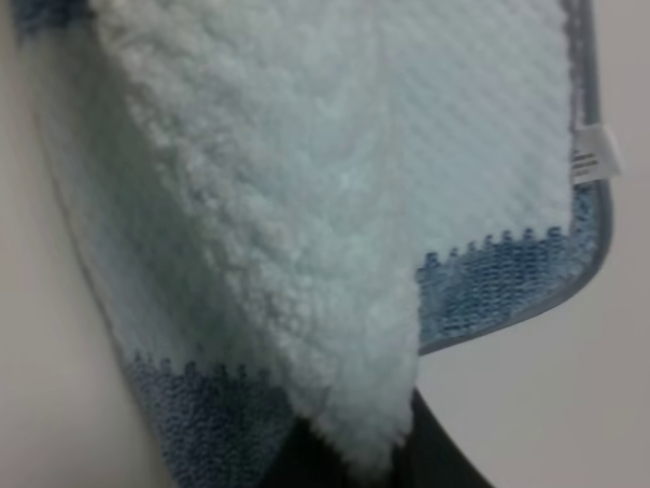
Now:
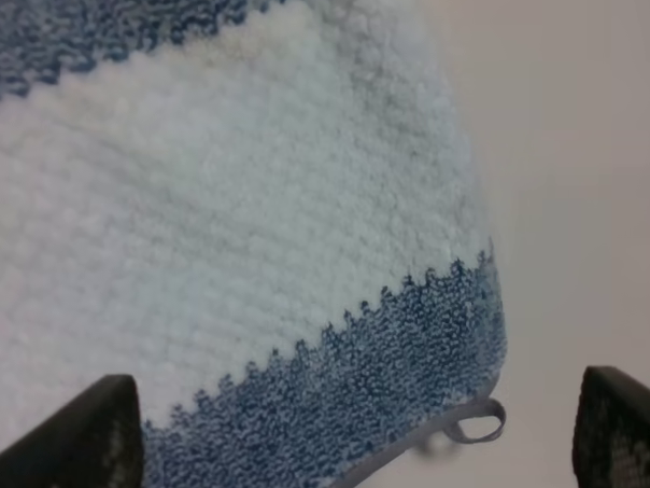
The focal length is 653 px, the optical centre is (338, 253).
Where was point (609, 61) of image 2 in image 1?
out of view
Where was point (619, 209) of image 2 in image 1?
out of view
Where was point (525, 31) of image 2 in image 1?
out of view
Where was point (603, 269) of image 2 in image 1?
out of view
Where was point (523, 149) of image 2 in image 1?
out of view
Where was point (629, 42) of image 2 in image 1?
out of view
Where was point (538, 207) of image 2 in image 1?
out of view
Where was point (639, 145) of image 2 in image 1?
out of view
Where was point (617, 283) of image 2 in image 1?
out of view
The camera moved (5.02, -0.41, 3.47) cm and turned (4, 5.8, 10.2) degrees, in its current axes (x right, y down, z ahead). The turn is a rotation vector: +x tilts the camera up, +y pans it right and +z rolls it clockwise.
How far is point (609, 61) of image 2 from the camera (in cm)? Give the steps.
In image 1: out of view, so can't triangulate
Estimated depth ≈ 27.5 cm
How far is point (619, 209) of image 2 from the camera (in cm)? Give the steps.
In image 1: out of view, so can't triangulate
Estimated depth ≈ 28.7 cm
